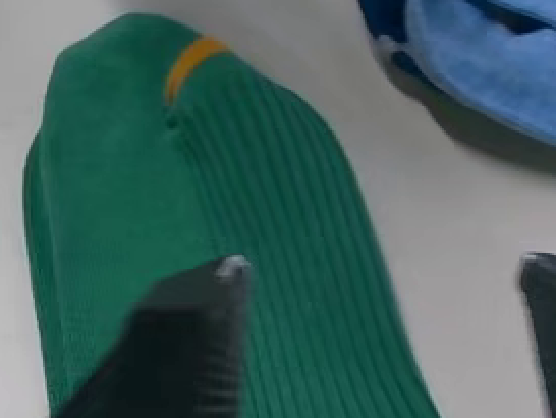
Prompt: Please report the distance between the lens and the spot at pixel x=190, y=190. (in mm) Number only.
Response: 213

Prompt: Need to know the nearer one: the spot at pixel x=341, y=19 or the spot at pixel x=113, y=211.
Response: spot at pixel x=113, y=211

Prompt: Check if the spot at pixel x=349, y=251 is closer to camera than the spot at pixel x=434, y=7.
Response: yes

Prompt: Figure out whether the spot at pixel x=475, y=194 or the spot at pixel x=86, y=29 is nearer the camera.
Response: spot at pixel x=475, y=194

